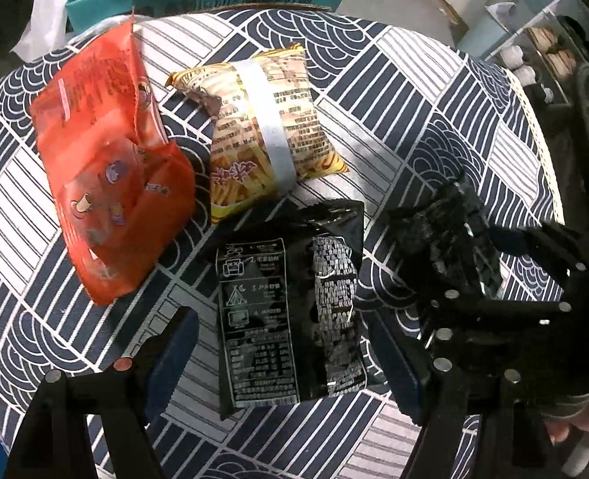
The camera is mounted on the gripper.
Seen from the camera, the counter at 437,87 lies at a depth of 180mm.
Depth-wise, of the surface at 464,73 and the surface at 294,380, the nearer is the surface at 294,380.
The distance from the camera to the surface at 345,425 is 133mm.
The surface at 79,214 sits 90mm from the camera.
